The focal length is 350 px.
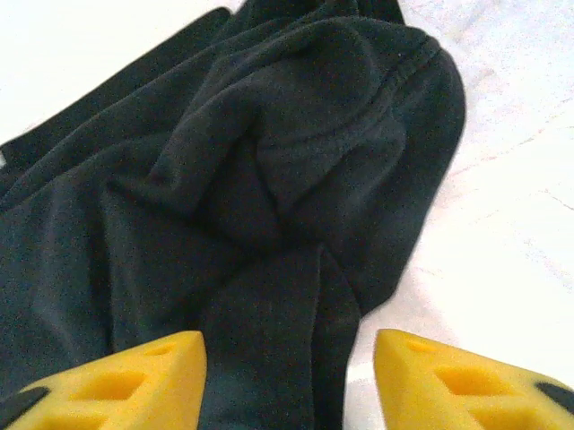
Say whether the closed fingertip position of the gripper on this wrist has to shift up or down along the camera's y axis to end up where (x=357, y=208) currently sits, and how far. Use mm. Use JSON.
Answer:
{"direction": "up", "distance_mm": 39}

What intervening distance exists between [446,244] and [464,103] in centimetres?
7.1

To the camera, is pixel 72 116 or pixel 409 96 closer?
pixel 409 96

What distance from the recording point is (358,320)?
172mm

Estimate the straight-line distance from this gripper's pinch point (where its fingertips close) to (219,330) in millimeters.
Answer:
57

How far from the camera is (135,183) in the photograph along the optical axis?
0.505 feet

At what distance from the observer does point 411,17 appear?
17.7cm

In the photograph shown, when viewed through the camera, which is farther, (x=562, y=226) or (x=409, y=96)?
(x=562, y=226)

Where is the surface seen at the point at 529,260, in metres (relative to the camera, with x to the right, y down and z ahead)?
(0.125, 0.022, 0.177)

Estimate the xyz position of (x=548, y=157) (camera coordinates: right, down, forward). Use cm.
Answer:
(13.0, -2.9, 17.1)

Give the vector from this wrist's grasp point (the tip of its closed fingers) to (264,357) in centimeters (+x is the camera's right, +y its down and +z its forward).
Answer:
(-0.9, 1.9, 4.2)

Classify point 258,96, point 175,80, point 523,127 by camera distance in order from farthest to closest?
point 175,80 > point 523,127 > point 258,96

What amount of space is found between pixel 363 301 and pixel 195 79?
149mm

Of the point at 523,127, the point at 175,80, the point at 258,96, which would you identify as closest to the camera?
the point at 258,96

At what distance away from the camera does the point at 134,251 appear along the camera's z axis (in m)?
0.145

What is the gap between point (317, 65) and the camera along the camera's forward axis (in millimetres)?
137

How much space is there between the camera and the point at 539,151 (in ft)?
0.563

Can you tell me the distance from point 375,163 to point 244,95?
61 millimetres

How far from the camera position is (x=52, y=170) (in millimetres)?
204

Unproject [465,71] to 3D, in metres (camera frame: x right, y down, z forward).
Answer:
(0.091, -0.073, 0.175)

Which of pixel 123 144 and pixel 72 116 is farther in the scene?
pixel 72 116

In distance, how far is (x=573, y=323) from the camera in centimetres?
17.6

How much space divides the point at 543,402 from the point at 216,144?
122 millimetres

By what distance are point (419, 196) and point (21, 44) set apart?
0.260 meters

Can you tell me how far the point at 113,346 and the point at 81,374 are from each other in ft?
0.370

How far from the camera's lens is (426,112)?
152 mm

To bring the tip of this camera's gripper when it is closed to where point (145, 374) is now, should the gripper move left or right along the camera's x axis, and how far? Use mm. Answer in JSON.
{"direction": "left", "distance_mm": 29}
